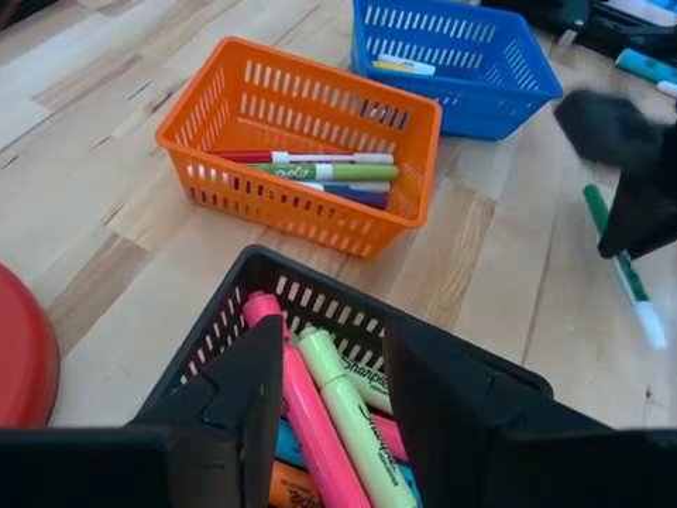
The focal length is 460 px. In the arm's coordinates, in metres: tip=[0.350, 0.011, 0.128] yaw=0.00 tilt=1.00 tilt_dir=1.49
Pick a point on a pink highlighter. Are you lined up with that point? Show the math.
Pink highlighter: pixel (330, 470)
Where the gripper would land if lowered straight down: (283, 460)
Gap right in the picture ≈ 0.018 m
Gap up in the picture ≈ -0.007 m
Picture right, in the arm's axes = (cos(yaw), sin(yaw)) = (cos(0.00), sin(0.00)) = (1.000, 0.000)
Picture up, in the arm's axes = (-sin(yaw), cos(yaw)) = (0.000, 1.000)
Move = gap right * picture right + gap up * picture up = 0.018 * (1.000, 0.000) + (-0.007) * (0.000, 1.000) = (0.018, -0.007) m
New position = tip + move = (0.350, 0.011) + (0.018, -0.007) = (0.368, 0.004) m
Length of the move = sqrt(0.018^2 + (-0.007)^2) = 0.019 m
Lined up (within 0.02 m)? 0.019 < 0.02, so yes
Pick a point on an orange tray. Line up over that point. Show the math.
Orange tray: pixel (265, 100)
Where the gripper would land if lowered straight down: (283, 460)
Gap right in the picture ≈ -0.019 m
Gap up in the picture ≈ 0.238 m
Picture right, in the arm's axes = (cos(yaw), sin(yaw)) = (cos(0.00), sin(0.00)) = (1.000, 0.000)
Picture up, in the arm's axes = (-sin(yaw), cos(yaw)) = (0.000, 1.000)
Move = gap right * picture right + gap up * picture up = -0.019 * (1.000, 0.000) + 0.238 * (0.000, 1.000) = (-0.019, 0.238) m
New position = tip + move = (0.350, 0.011) + (-0.019, 0.238) = (0.331, 0.249) m
Length of the move = sqrt((-0.019)^2 + 0.238^2) = 0.239 m
Lined up before moving (within 0.02 m)? 0.239 >= 0.02, so no
